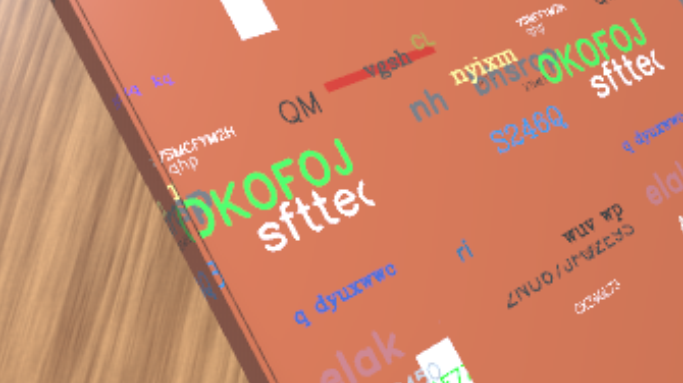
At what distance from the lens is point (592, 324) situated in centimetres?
16.8

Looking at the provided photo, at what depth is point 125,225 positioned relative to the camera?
0.488 feet

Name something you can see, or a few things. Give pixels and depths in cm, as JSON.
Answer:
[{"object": "book", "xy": [500, 206], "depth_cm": 17.0}]

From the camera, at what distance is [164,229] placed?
0.151 m

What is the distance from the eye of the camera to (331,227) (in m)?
0.153

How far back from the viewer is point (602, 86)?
193 millimetres

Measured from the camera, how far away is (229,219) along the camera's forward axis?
146 millimetres
